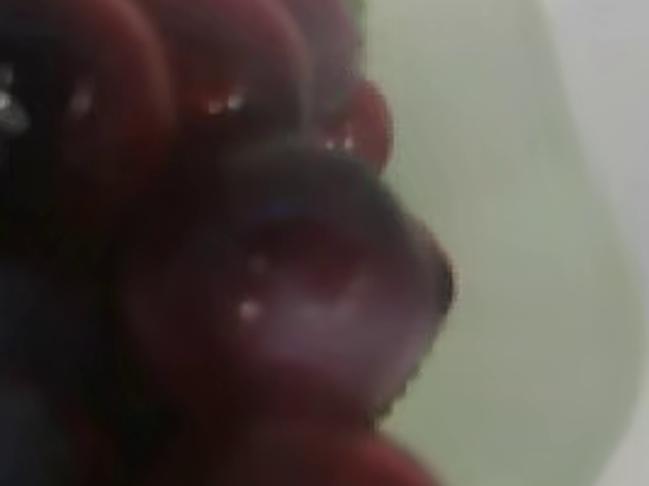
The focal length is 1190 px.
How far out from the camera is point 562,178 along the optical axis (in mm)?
277

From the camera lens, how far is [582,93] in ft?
0.95

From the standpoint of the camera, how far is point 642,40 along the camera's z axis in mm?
296

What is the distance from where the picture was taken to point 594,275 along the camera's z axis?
273mm

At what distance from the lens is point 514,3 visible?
0.28 m

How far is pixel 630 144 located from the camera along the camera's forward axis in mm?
288

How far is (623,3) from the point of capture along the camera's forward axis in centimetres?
29.7
